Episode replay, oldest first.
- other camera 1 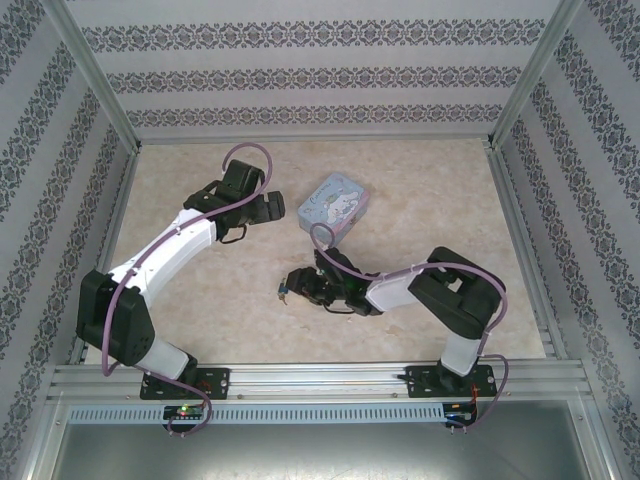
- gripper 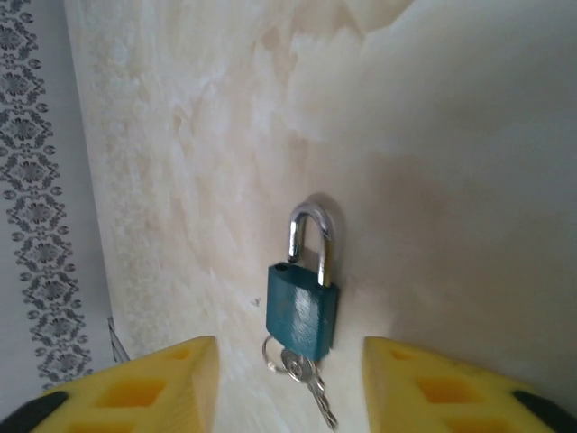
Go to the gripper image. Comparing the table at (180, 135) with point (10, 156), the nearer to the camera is the table at (180, 135).
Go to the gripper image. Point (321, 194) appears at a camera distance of 108 mm.
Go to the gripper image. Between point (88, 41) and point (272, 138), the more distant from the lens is point (88, 41).
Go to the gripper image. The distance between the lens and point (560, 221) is 60 mm.
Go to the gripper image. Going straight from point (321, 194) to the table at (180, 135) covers 117 mm.
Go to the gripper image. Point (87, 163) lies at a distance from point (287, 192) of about 520 mm.
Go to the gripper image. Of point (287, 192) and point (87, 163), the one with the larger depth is point (87, 163).
